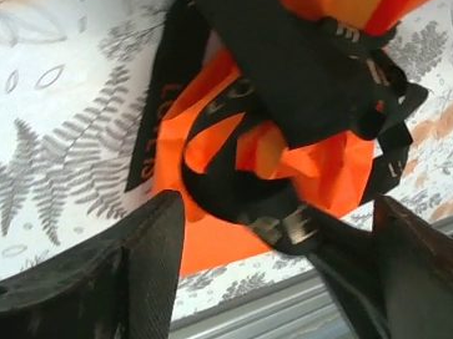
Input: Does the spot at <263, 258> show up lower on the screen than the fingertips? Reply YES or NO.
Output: YES
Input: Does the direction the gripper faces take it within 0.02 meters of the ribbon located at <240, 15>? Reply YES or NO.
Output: NO
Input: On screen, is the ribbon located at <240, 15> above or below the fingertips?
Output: above
